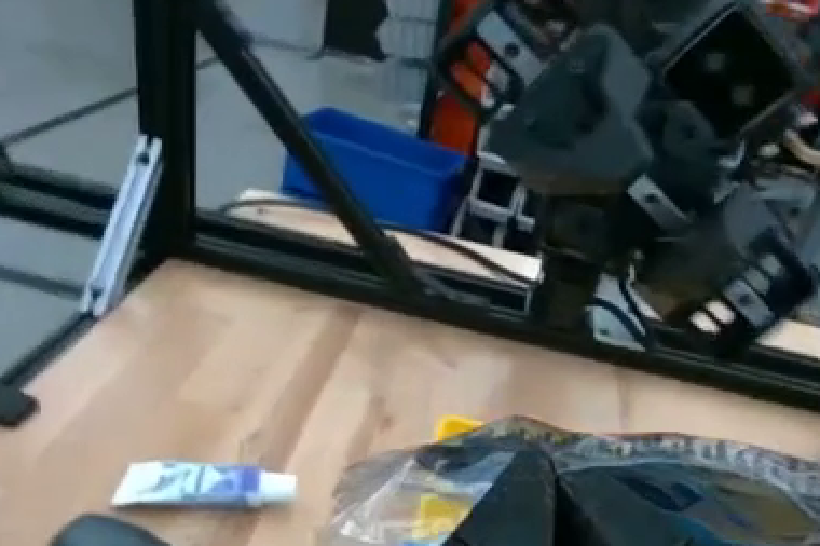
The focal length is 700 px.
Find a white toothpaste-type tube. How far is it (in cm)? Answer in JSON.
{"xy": [186, 484], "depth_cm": 40.4}
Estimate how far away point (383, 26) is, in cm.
255.4
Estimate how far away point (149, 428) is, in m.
0.45
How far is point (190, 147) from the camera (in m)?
0.59
